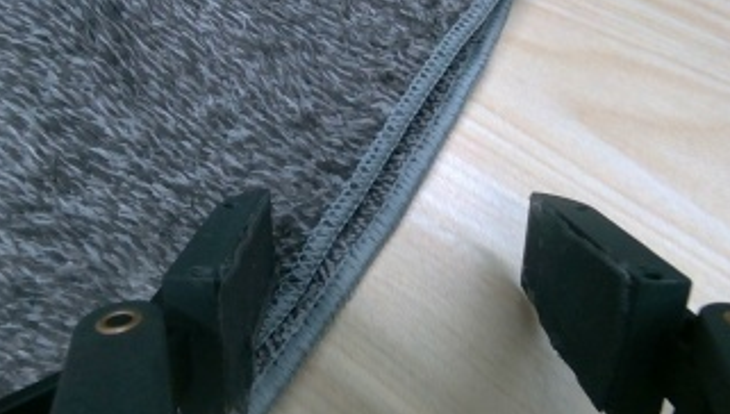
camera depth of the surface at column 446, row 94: 12.0cm.
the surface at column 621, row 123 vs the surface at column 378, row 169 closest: The surface at column 378, row 169.
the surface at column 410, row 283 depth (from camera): 11.3cm.
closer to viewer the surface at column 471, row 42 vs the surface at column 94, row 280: The surface at column 94, row 280.
